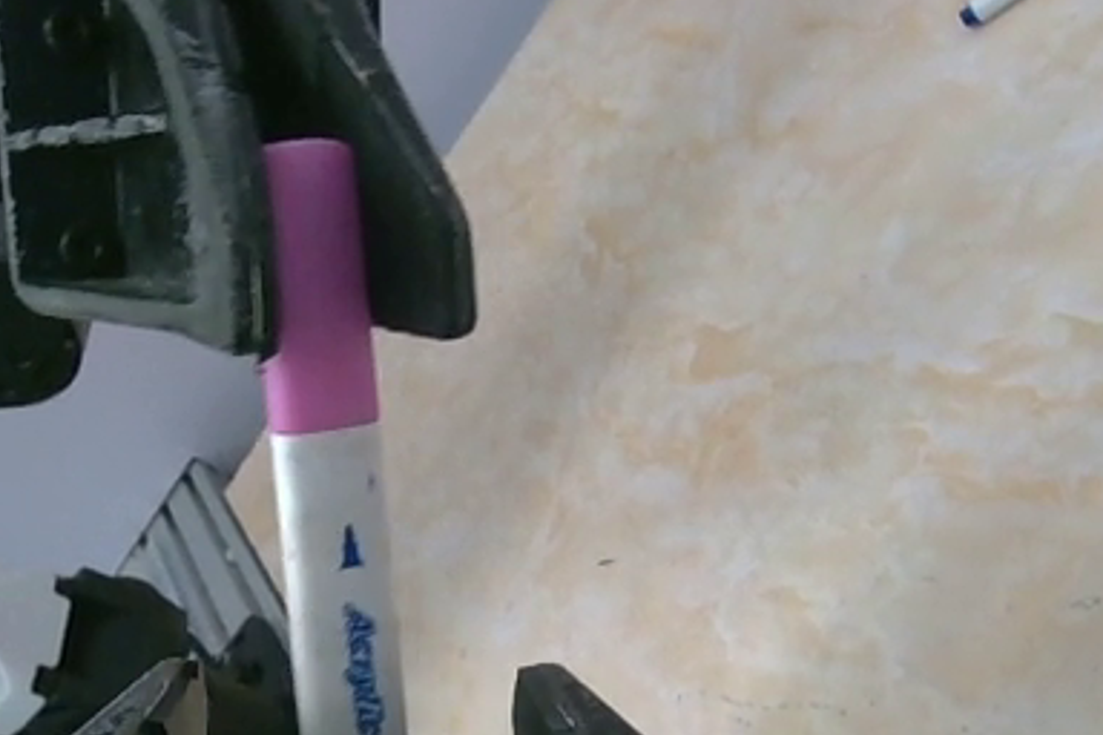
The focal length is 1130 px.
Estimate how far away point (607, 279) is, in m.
0.55
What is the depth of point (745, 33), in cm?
54.6
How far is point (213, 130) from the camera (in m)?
0.11
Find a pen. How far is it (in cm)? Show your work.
Position in the image: (320, 377)
Opposite edges: (292, 649), (398, 639)
Size in pixels = sqrt((398 - 292)**2 + (649 - 639)**2) = 106 px
Real size ~ 1.2 cm
Distance from the camera = focal length * real size / size in pixels = 1130 * 1.2 / 106 = 12.8 cm
